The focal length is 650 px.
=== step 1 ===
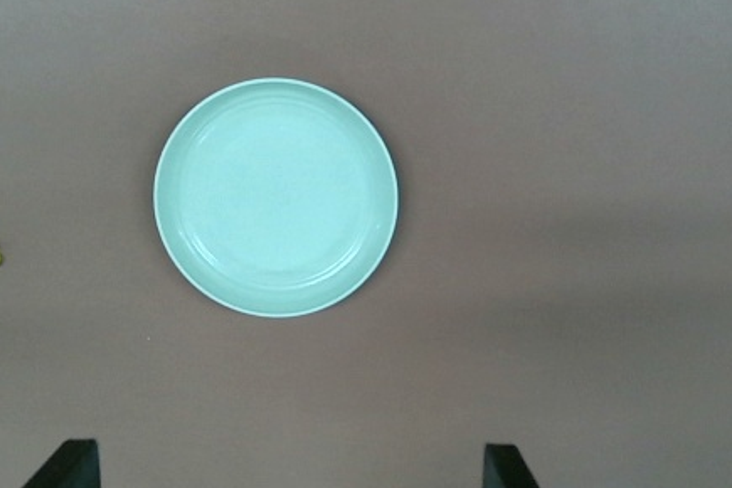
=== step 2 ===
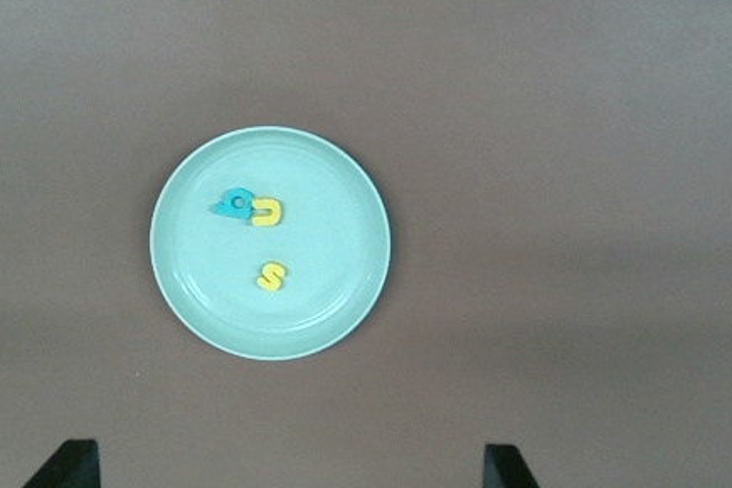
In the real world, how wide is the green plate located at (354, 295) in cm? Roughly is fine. 20 centimetres
